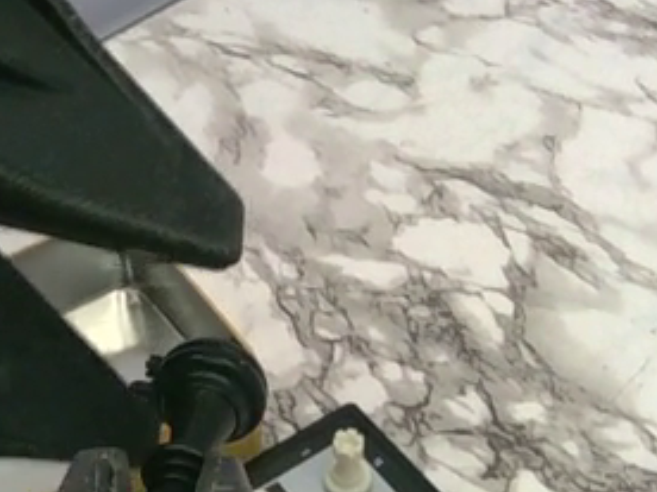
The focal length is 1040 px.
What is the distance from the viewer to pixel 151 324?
457 millimetres

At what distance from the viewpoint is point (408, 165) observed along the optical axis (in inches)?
21.41

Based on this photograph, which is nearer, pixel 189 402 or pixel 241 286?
pixel 189 402

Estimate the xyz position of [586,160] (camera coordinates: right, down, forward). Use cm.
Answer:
(12.8, -4.2, 54.5)

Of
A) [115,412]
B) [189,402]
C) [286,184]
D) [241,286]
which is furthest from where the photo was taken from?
[286,184]

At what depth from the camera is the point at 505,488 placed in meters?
0.40

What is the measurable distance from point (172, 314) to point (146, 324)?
0.050ft

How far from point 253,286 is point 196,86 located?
0.16m

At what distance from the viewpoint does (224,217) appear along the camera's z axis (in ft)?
0.51

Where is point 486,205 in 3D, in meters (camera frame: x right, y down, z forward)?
(0.075, -0.019, 0.522)

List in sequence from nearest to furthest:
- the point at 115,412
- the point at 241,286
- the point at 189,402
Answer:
the point at 189,402 → the point at 115,412 → the point at 241,286

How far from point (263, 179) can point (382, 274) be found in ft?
0.29

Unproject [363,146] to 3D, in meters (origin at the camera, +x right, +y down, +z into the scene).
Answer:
(0.016, -0.051, 0.555)

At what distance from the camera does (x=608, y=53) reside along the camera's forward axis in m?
0.61

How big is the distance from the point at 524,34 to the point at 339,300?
237 millimetres

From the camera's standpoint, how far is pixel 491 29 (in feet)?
2.07

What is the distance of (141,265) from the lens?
1.498 ft

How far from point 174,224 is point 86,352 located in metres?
0.07

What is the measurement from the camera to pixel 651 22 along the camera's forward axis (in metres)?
0.63

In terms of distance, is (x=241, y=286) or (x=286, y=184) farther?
(x=286, y=184)

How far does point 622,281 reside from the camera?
48.4 cm

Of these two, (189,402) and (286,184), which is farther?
(286,184)

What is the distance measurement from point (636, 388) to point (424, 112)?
7.94 inches
